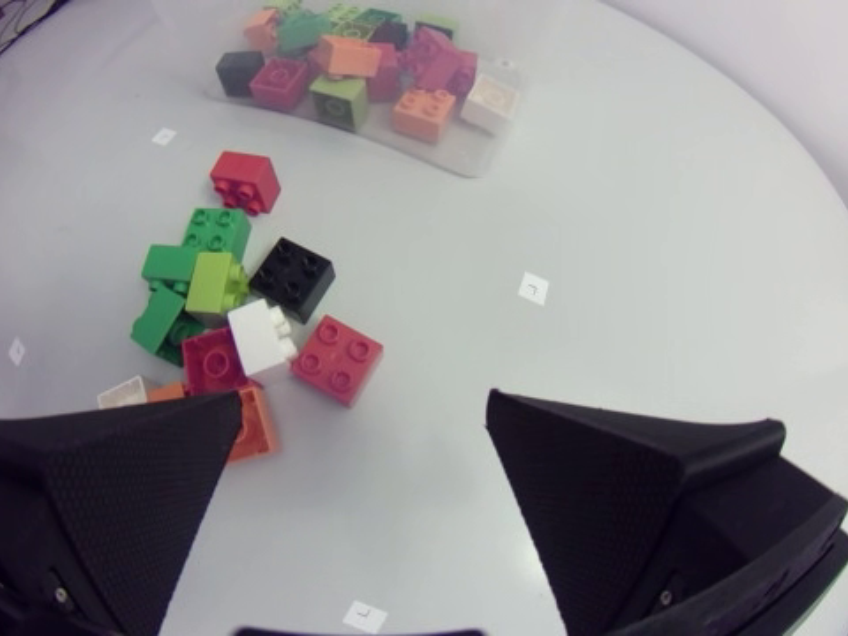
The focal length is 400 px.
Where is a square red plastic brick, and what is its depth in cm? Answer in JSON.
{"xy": [340, 355], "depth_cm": 18.0}
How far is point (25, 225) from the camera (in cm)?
24.6
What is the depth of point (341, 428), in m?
0.19
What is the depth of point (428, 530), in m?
0.17
